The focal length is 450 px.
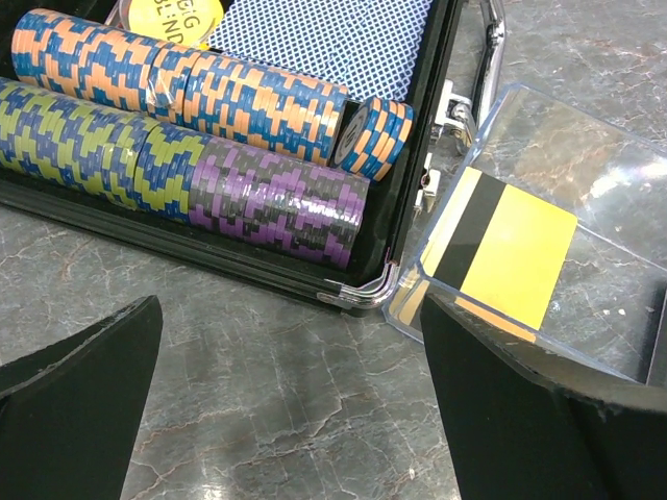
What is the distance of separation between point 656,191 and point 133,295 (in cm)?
26.5

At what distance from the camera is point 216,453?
17.4 centimetres

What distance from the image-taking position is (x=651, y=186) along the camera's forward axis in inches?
9.67

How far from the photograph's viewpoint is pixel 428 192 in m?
0.189

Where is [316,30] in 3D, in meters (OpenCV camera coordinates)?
(-0.009, -0.110, 0.226)

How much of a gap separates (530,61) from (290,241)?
19.8 cm

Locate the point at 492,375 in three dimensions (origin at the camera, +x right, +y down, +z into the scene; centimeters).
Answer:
(3.5, 2.8, 10.2)

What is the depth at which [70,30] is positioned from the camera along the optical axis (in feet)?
0.636

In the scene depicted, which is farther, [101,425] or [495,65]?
[495,65]

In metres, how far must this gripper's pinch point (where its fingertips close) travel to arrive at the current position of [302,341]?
0.051

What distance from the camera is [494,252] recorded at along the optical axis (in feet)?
0.671

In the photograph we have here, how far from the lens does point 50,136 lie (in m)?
0.173

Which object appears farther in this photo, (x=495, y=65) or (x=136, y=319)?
(x=495, y=65)

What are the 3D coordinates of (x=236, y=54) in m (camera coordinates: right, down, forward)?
(-0.049, -0.098, 0.222)

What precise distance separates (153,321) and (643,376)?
20.3cm

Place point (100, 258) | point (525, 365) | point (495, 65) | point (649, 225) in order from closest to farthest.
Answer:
1. point (525, 365)
2. point (100, 258)
3. point (649, 225)
4. point (495, 65)

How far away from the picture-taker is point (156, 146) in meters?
0.173

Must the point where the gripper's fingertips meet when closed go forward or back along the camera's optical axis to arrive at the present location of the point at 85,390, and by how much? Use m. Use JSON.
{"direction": "back", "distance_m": 0.058}

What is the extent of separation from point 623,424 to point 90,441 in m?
0.098

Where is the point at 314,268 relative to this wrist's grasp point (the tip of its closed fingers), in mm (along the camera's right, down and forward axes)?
(6, -12, 26)

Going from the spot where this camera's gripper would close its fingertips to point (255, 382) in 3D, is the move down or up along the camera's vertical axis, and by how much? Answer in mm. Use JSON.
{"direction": "down", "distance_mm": 36}

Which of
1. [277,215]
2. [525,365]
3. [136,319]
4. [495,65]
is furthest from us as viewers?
[495,65]

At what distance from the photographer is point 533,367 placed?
0.092 m

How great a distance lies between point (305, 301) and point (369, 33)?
137mm

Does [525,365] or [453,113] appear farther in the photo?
[453,113]

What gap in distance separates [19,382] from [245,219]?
0.345 ft

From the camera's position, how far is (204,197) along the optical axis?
0.172 m
